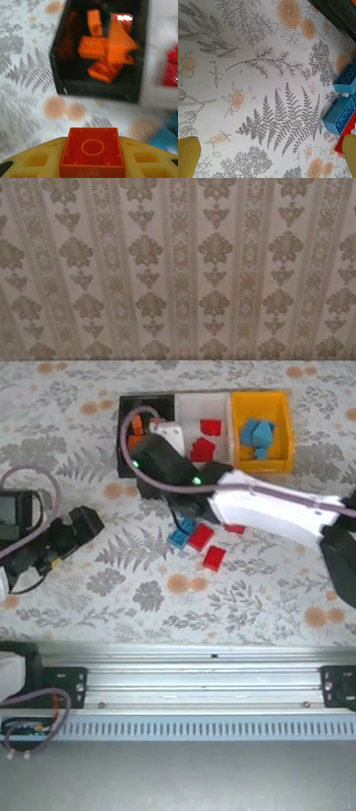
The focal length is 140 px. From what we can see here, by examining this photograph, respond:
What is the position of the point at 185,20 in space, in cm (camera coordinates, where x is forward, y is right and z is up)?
(12.4, -7.0, 5.9)

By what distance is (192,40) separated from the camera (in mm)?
128

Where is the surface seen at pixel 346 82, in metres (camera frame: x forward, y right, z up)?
(0.242, 0.135, 0.012)

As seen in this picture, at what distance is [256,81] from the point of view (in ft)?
0.548

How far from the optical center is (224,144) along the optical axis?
152 mm

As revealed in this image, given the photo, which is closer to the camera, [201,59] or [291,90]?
[201,59]

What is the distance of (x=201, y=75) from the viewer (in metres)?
0.134

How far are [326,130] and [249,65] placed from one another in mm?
188

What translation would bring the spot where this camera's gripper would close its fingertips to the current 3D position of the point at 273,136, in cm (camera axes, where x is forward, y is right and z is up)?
(9.5, 0.6, -2.7)

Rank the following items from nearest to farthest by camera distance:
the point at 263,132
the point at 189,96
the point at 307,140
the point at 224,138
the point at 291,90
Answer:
the point at 189,96 < the point at 224,138 < the point at 263,132 < the point at 291,90 < the point at 307,140

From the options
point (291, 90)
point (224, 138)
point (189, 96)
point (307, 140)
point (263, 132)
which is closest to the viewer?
point (189, 96)

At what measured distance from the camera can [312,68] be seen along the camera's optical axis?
0.221m

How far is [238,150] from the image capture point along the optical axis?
161mm

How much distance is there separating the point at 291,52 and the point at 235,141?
0.132m

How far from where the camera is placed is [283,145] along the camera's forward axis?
7.85 inches

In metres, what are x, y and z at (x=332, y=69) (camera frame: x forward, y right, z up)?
(0.251, 0.115, 0.035)

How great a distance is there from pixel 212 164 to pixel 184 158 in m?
0.078

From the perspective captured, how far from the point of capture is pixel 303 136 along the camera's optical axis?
221 millimetres

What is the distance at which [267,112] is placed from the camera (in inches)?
7.08

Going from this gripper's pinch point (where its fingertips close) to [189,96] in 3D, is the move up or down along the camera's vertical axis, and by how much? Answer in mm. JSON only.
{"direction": "up", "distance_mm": 28}

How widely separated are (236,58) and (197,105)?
0.196ft

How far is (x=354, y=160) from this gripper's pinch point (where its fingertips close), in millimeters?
49

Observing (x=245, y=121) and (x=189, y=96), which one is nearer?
(x=189, y=96)

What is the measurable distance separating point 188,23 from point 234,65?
0.054 m

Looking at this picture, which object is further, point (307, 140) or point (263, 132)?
point (307, 140)

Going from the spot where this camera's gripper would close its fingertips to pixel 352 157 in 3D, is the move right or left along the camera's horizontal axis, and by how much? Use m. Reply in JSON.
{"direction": "right", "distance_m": 0.047}

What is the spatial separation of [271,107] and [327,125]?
0.381 ft
